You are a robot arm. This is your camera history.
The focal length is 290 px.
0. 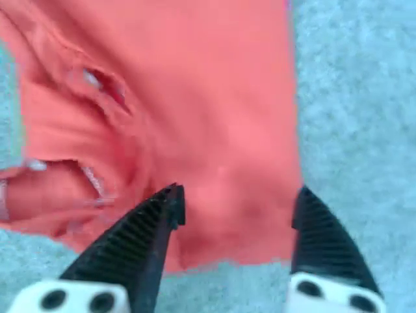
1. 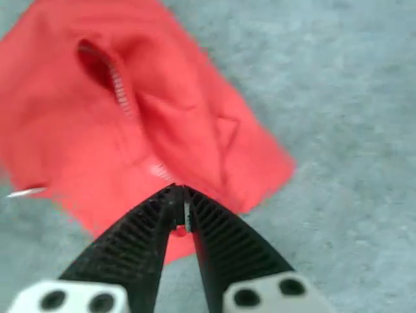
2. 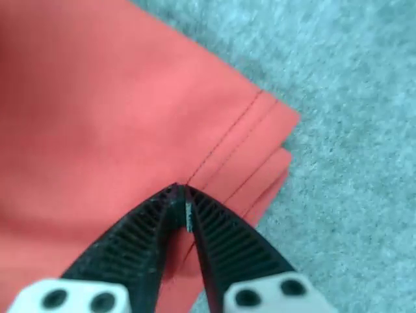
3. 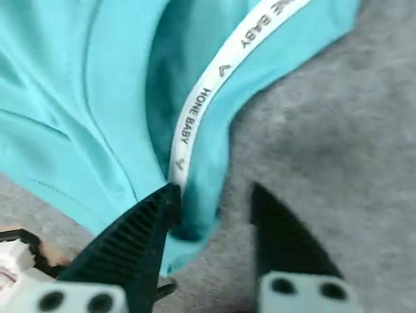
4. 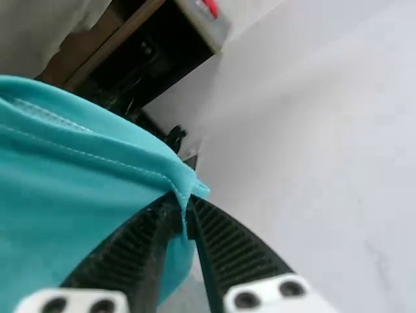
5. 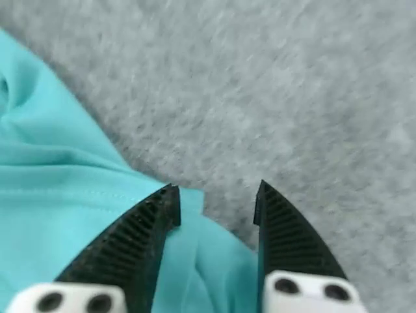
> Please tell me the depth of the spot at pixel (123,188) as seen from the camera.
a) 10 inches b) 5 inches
b
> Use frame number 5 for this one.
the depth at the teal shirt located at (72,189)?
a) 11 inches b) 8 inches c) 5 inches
c
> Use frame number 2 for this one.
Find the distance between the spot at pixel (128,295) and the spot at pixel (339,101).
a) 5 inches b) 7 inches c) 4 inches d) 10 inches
a
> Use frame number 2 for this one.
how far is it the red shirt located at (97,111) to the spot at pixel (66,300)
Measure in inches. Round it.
3 inches
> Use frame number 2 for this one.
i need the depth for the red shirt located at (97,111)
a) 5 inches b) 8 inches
a
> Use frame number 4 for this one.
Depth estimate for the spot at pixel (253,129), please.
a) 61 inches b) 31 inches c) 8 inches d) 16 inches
b
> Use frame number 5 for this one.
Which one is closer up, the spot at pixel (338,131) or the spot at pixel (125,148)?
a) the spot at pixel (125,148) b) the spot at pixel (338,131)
a
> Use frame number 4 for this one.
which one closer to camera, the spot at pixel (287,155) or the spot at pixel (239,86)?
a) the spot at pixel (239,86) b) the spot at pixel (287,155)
b
